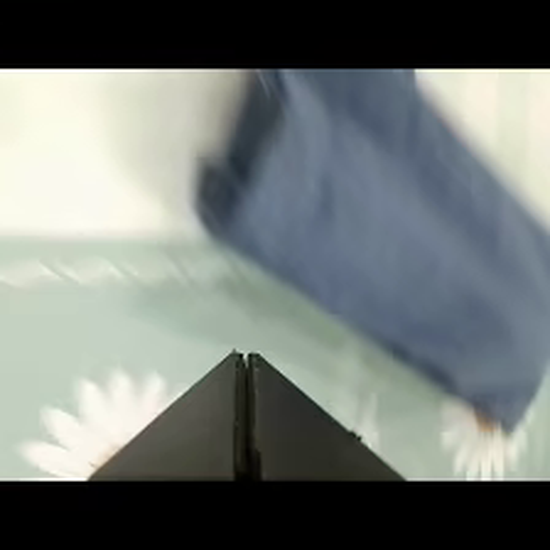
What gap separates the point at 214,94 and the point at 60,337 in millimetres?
164

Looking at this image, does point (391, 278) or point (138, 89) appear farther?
point (391, 278)

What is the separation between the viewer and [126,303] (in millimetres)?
330

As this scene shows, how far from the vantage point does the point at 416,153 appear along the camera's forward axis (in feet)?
1.413

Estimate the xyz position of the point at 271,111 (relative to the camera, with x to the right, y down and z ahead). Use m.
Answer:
(0.009, -0.107, 0.366)

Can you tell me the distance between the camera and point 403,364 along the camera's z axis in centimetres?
44.2

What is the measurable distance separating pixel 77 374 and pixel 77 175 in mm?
106

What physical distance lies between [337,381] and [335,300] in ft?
0.187

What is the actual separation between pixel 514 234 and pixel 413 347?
14.2 cm

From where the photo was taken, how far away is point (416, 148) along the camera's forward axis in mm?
430

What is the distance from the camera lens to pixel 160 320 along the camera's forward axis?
0.341 meters

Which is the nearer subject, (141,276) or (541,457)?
(141,276)

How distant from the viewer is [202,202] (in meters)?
0.348

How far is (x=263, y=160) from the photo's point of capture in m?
0.366

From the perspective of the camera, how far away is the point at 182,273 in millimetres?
346

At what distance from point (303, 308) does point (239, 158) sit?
0.350 feet

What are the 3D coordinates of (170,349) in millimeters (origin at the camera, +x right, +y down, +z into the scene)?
(-50, 38, 346)

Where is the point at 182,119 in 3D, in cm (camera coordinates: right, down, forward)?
(-4.2, -9.5, 33.7)

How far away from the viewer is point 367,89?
1.318 ft

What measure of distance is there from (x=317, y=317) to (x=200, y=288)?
0.296ft

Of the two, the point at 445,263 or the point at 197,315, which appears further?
the point at 445,263
